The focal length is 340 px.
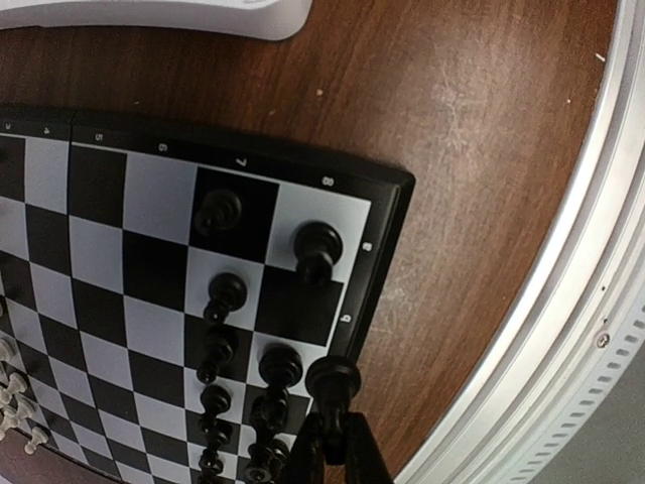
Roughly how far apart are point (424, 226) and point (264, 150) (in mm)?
71

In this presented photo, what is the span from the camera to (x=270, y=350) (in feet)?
0.461

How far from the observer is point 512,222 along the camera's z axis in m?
0.136

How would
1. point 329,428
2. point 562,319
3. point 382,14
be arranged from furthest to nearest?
point 562,319 → point 382,14 → point 329,428

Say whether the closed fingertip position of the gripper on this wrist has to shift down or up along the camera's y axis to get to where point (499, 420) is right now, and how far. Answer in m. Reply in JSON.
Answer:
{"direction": "down", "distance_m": 0.054}

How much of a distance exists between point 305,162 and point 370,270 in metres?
0.046

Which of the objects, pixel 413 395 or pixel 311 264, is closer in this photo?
pixel 311 264

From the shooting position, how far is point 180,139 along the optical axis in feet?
0.358

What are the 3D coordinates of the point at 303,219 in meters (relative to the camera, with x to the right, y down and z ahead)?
(-0.010, -0.012, 0.120)

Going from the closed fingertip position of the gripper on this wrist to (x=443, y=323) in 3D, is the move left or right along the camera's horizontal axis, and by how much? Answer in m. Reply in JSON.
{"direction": "right", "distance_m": 0.053}

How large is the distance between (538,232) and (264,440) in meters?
0.159

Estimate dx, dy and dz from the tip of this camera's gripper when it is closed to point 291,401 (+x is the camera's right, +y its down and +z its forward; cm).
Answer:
(-2.0, 1.9, 5.9)

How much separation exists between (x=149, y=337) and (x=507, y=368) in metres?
0.187

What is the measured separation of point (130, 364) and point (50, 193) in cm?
9.3

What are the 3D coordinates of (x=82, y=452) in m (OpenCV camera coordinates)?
(-0.198, 0.158, 0.187)

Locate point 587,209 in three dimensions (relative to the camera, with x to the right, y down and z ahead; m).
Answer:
(0.124, -0.021, 0.132)

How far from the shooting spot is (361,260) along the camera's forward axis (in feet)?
0.412

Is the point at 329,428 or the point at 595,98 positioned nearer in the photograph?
the point at 329,428

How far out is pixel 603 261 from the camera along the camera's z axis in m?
0.142

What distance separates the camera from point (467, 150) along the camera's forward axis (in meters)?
0.126

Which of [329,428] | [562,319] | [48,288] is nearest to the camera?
[329,428]

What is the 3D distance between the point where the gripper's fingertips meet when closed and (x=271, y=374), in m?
0.047

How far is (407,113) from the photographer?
12.1 centimetres

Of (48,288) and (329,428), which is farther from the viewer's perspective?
(48,288)

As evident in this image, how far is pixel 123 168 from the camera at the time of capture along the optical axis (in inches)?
4.44

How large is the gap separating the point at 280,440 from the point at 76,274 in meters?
0.135

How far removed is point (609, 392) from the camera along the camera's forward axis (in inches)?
6.85
